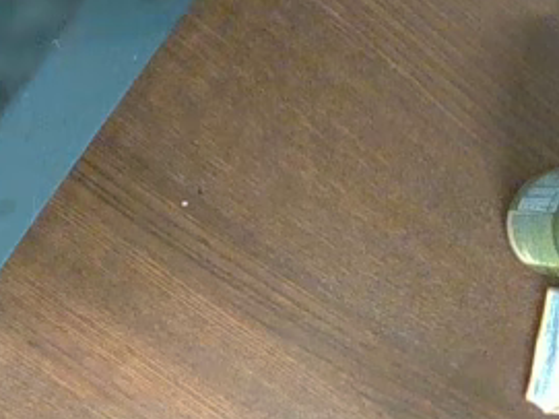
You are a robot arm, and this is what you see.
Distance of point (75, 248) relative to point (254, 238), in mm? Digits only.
110
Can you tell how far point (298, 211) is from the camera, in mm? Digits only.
421
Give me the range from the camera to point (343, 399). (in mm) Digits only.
432
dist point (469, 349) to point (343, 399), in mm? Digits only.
87
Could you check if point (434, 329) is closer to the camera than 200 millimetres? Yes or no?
no
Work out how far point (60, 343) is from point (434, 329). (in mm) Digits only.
236
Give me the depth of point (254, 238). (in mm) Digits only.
415
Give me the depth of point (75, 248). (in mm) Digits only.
391
